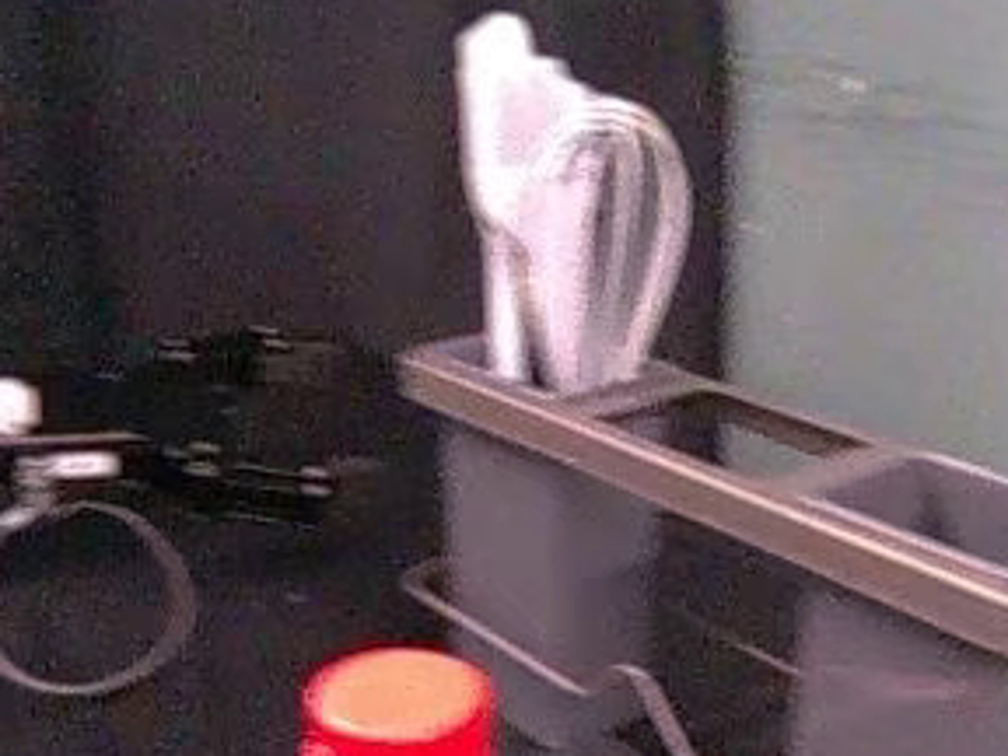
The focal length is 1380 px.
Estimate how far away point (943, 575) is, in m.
0.295
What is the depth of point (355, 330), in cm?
106.2
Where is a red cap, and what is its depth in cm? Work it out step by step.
Pixel: (400, 722)
Edges: (302, 749), (491, 749)
Size in pixels = 491 - 302 = 189 px
True size ≈ 3.1 cm
Distance from the camera = focal length * true size / size in pixels = 1380 * 3.1 / 189 = 22.6 cm
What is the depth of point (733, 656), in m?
0.601
